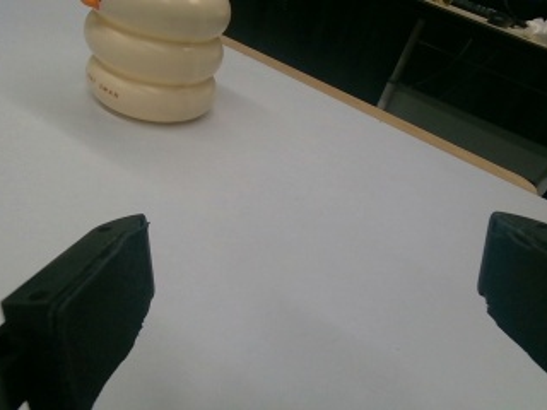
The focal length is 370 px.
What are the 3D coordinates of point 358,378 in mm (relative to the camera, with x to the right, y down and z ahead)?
(40, 82, 175)

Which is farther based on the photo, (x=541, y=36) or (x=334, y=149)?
(x=541, y=36)

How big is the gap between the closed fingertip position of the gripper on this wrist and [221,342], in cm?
8.9

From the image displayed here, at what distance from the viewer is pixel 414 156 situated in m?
0.39

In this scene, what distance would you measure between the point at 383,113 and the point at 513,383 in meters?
0.40

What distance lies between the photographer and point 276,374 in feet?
0.54

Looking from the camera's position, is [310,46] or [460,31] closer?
[460,31]

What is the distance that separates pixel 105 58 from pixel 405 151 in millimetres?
293

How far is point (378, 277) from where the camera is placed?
0.23m

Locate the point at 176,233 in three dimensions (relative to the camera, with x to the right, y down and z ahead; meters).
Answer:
(-0.055, 0.016, 0.216)

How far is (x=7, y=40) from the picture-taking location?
1.128 feet

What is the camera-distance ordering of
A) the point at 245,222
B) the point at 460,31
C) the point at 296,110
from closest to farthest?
the point at 245,222, the point at 296,110, the point at 460,31

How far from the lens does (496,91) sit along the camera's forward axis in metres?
1.53

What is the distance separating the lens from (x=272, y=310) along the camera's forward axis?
0.628ft

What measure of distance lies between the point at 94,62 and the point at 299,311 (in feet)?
0.78

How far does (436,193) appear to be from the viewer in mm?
335

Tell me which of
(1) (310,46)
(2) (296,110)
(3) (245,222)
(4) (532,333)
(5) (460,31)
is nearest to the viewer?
(4) (532,333)

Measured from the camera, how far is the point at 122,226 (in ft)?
0.28

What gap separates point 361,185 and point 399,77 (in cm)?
150.4

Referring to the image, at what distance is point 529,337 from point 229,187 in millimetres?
209

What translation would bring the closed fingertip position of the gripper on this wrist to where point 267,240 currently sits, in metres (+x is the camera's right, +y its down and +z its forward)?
(-0.015, 0.015, 0.119)

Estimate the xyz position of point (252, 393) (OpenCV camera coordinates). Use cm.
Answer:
(-0.9, 8.0, 15.7)

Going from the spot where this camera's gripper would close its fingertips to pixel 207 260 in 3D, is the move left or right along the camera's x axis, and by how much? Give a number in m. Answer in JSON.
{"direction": "left", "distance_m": 0.048}

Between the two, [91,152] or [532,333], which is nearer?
[532,333]

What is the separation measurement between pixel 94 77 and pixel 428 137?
0.40 m

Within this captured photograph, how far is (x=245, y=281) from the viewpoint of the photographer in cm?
20.2

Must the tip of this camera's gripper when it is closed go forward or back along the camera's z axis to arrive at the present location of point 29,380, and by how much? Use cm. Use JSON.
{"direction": "back", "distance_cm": 5.2}
